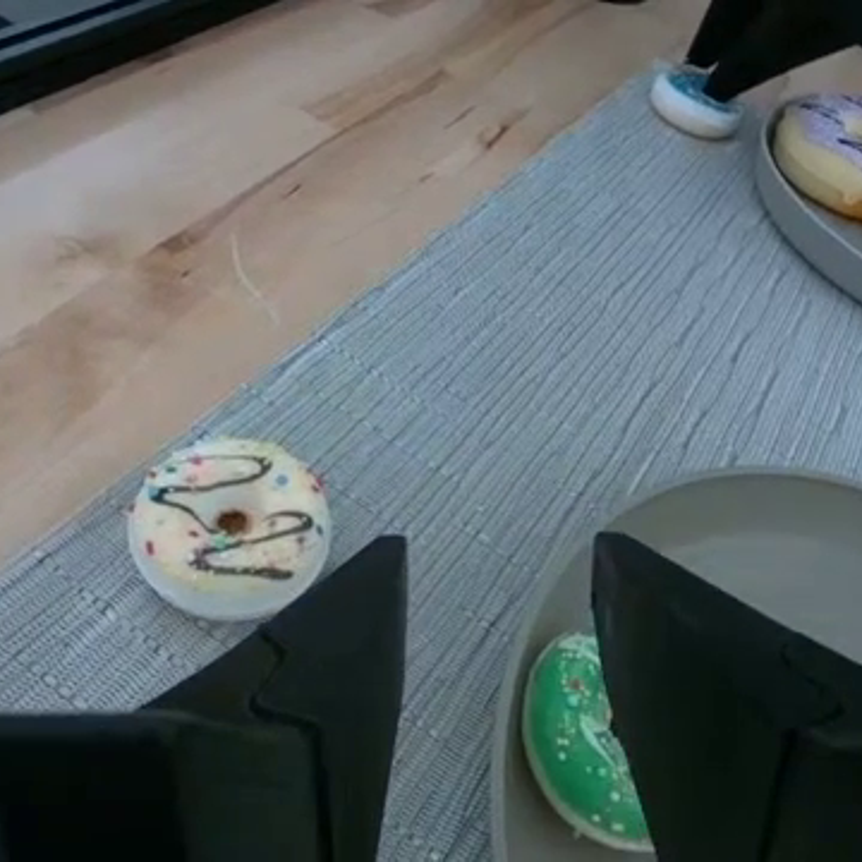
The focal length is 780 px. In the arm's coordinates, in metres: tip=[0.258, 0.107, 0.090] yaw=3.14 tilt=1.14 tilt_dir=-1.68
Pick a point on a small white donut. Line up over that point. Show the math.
Small white donut: at (231, 513)
Going straight down, the gripper lands at: (395, 806)
Offset right in the picture: about -0.047 m
Offset up in the picture: about 0.059 m
Picture right, in the arm's axes = (cos(yaw), sin(yaw)) = (cos(3.14), sin(3.14)) = (-1.000, 0.002)
Picture up, in the arm's axes = (-sin(yaw), cos(yaw)) = (-0.002, -1.000)
Move = offset right * picture right + offset up * picture up = -0.047 * (-1.000, 0.002) + 0.059 * (-0.002, -1.000) = (0.047, -0.059) m
New position = tip + move = (0.258, 0.107) + (0.047, -0.059) = (0.305, 0.048) m
Length of the move = sqrt(0.047^2 + (-0.059)^2) = 0.075 m
Lined up before the move (within 0.02 m)? 0.075 >= 0.02, so no
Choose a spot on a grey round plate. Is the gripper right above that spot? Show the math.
Grey round plate: at (839, 559)
Going straight down, the gripper lands at: (395, 806)
Offset right in the picture: about 0.130 m
Offset up in the picture: about 0.074 m
Picture right, in the arm's axes = (cos(yaw), sin(yaw)) = (cos(3.14), sin(3.14)) = (-1.000, 0.002)
Picture up, in the arm's axes = (-sin(yaw), cos(yaw)) = (-0.002, -1.000)
Move = offset right * picture right + offset up * picture up = 0.130 * (-1.000, 0.002) + 0.074 * (-0.002, -1.000) = (-0.130, -0.074) m
New position = tip + move = (0.258, 0.107) + (-0.130, -0.074) = (0.128, 0.033) m
Length of the move = sqrt((-0.130)^2 + (-0.074)^2) = 0.150 m
Lined up (within 0.02 m)? 0.150 >= 0.02, so no
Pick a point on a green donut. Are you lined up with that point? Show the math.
Green donut: at (578, 762)
Going straight down, the gripper lands at: (395, 806)
Offset right in the picture: about 0.034 m
Offset up in the picture: about 0.002 m
Picture right, in the arm's axes = (cos(yaw), sin(yaw)) = (cos(3.14), sin(3.14)) = (-1.000, 0.002)
Picture up, in the arm's axes = (-sin(yaw), cos(yaw)) = (-0.002, -1.000)
Move = offset right * picture right + offset up * picture up = 0.034 * (-1.000, 0.002) + 0.002 * (-0.002, -1.000) = (-0.034, -0.002) m
New position = tip + move = (0.258, 0.107) + (-0.034, -0.002) = (0.224, 0.105) m
Length of the move = sqrt((-0.034)^2 + (-0.002)^2) = 0.034 m
Lined up (within 0.02 m)? 0.034 >= 0.02, so no
